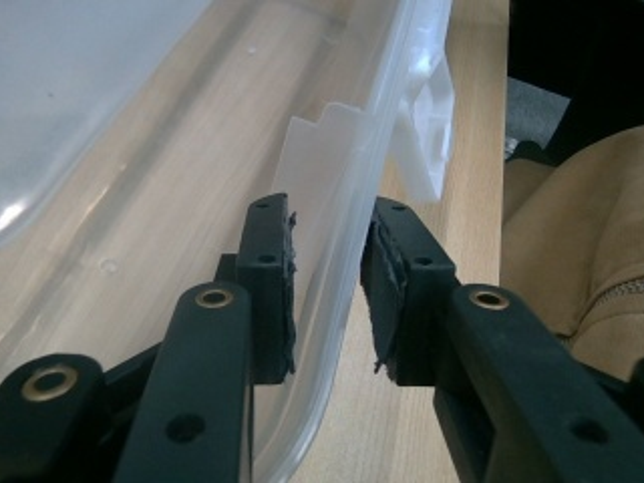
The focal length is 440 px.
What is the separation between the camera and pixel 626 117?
1.252 ft

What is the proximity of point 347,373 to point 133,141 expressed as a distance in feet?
0.478

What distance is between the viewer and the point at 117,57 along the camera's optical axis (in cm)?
23.2

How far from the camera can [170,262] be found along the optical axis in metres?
0.179

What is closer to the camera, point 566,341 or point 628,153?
point 566,341

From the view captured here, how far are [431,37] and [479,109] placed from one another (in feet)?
0.628

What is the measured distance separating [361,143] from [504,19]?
346mm

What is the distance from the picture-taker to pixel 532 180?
1.049ft

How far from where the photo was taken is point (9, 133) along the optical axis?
189 mm

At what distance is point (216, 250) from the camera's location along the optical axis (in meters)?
0.188

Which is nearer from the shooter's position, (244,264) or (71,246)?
(244,264)

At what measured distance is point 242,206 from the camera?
204 millimetres

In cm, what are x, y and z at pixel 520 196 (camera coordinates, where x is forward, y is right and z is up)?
(30.1, 13.3, 3.0)

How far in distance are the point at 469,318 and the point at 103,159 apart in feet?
0.600

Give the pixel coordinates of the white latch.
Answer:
(427, 129)

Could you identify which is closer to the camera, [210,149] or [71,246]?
[71,246]

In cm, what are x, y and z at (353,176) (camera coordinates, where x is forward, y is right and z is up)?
(9.8, 0.7, 1.5)

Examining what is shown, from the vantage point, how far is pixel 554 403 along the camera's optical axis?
5.5cm
